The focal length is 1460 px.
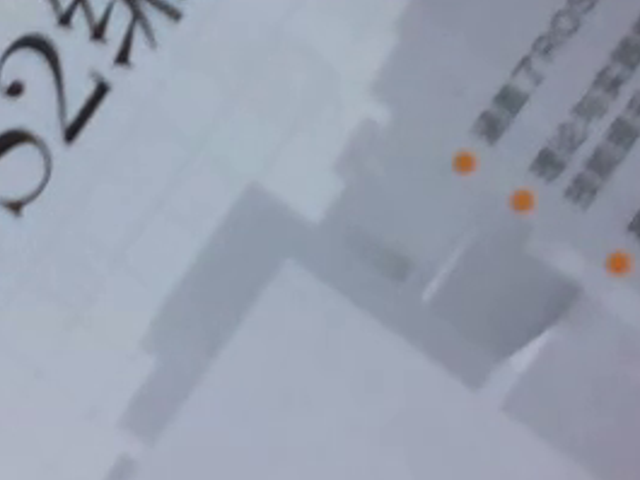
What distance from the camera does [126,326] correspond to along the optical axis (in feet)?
0.610

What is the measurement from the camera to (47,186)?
0.618 ft

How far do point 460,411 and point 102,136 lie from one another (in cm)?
5.7

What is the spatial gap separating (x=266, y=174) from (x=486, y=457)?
4.4 centimetres

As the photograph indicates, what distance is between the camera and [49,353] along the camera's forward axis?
7.34 inches

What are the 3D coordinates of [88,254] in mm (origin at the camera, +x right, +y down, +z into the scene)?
(-30, 2, 187)

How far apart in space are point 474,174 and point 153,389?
4.8 centimetres

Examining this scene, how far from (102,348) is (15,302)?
0.043ft

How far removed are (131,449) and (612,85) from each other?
7.4cm

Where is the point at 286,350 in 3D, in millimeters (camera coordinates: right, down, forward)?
(-4, 14, 184)

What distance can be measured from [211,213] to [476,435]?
1.68 inches

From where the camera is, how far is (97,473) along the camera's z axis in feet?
0.606

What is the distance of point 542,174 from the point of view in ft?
0.600

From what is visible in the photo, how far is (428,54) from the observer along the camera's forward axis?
0.185 m

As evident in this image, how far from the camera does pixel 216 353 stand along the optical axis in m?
0.185

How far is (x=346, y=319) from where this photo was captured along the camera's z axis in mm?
184

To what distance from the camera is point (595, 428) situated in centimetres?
18.0

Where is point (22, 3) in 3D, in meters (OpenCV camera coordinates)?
(-0.039, -0.031, 0.190)
